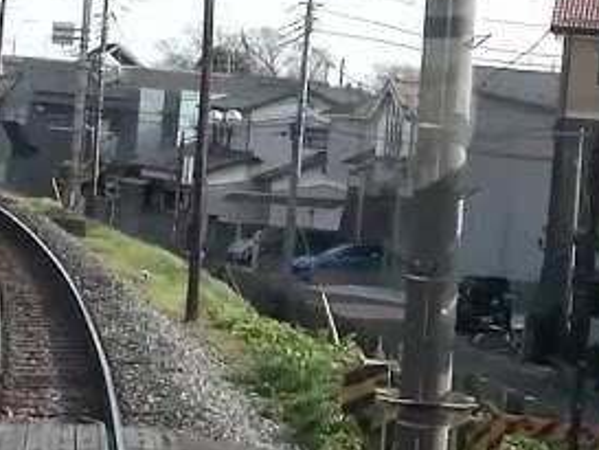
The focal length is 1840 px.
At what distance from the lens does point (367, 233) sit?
55.3 meters

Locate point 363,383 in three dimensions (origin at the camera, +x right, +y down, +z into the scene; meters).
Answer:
(0.47, 1.16, 13.44)

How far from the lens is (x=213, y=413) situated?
1424cm

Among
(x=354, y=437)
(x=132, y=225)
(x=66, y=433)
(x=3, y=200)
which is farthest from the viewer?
(x=132, y=225)

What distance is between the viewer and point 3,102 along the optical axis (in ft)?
258

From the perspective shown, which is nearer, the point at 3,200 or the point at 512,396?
the point at 512,396

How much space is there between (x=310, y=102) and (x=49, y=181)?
443 inches

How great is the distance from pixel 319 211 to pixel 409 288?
50.4 meters

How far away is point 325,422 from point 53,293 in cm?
980

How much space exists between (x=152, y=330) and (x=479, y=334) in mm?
18540

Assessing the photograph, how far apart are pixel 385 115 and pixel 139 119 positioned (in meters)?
21.4

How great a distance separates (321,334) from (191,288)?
100 inches

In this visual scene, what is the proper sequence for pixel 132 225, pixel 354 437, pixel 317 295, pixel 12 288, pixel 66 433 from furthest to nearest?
pixel 132 225 → pixel 317 295 → pixel 12 288 → pixel 354 437 → pixel 66 433

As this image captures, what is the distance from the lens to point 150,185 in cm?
6607

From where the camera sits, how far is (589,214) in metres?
8.70

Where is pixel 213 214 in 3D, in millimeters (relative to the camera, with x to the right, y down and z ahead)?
(-2769, -354, 59409)

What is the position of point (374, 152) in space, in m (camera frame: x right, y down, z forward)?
(2.18, -2.11, 53.60)

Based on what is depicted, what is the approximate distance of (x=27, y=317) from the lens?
832 inches

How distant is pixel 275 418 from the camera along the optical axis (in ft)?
51.7

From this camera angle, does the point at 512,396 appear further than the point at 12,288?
No

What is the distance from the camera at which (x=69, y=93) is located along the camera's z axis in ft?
255

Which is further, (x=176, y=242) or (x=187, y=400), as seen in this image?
(x=176, y=242)

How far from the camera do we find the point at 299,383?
56.3ft
